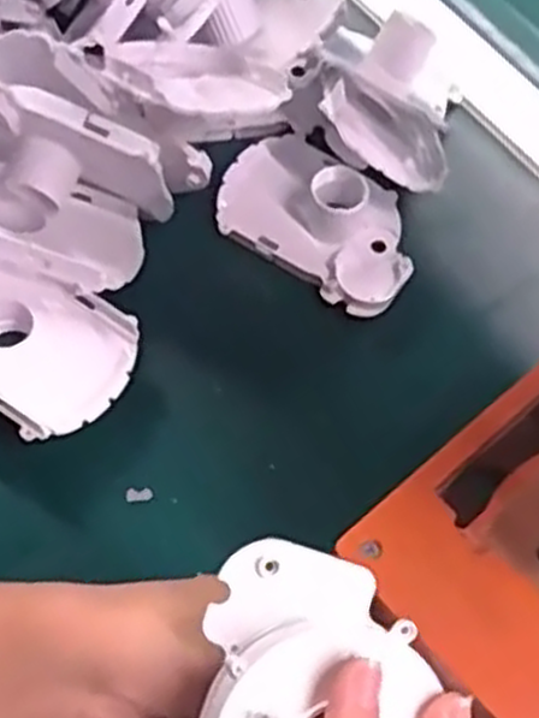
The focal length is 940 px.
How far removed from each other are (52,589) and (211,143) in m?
0.277

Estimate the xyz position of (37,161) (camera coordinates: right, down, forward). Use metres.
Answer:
(-0.099, -0.084, 0.420)

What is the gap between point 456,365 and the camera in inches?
17.22

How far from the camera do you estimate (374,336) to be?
0.438 metres

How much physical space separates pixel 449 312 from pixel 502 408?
10.5 cm

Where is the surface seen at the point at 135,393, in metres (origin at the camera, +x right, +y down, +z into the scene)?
(-0.057, 0.016, 0.406)

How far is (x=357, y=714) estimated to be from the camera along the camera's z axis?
0.714 feet

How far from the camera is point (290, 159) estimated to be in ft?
1.569

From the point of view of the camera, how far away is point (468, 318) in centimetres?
45.4

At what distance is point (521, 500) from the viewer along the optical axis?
1.217 feet

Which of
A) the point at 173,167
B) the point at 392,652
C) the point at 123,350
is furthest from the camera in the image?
the point at 173,167

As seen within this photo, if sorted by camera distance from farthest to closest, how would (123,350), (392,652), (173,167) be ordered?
(173,167) > (123,350) > (392,652)

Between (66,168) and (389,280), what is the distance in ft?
0.503

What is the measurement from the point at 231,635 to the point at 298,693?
25 millimetres

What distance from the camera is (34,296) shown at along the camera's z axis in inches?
16.28

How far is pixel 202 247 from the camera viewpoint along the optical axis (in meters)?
0.456

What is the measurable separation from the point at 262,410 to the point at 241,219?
10.0 cm

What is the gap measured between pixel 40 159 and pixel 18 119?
1.8cm

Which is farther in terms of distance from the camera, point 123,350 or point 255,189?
point 255,189

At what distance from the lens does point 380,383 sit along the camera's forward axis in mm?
430

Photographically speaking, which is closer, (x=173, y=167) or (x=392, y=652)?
(x=392, y=652)

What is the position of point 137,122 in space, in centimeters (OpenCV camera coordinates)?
(-5.8, -10.3, 43.0)

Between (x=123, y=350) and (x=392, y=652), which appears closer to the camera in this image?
(x=392, y=652)
